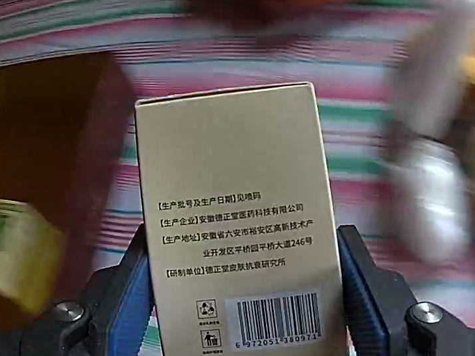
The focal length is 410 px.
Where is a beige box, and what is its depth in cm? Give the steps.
Pixel: (235, 177)
Opposite edges: (151, 269), (336, 247)
Size in pixels = sqrt((336 - 151)^2 + (269 - 247)^2) = 186 px
Actual size: about 4.9 cm
Distance from the camera = focal length * actual size / size in pixels = 410 * 4.9 / 186 = 10.8 cm
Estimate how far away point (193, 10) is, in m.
0.42
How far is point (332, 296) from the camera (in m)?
0.10
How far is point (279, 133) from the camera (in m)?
0.11
